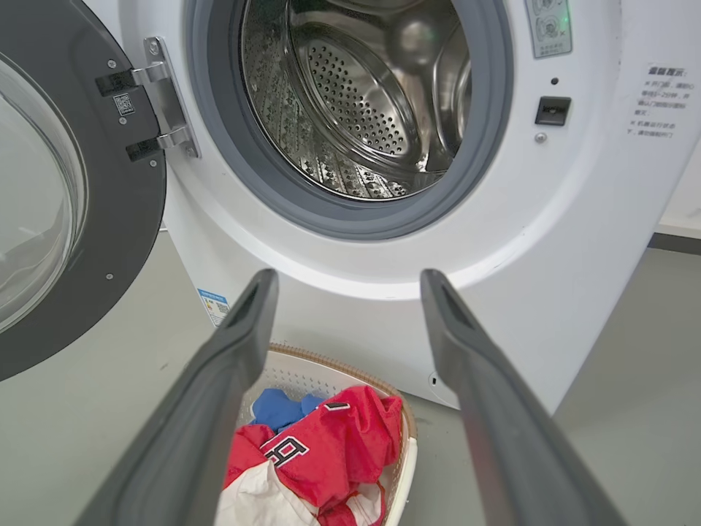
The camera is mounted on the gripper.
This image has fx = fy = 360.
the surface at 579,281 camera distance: 347 mm.
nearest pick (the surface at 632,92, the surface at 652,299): The surface at 632,92.
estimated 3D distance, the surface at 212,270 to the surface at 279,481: 332 mm.
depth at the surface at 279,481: 426 mm.
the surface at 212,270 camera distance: 594 mm.
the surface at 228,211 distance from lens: 512 mm.
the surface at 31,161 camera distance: 335 mm.
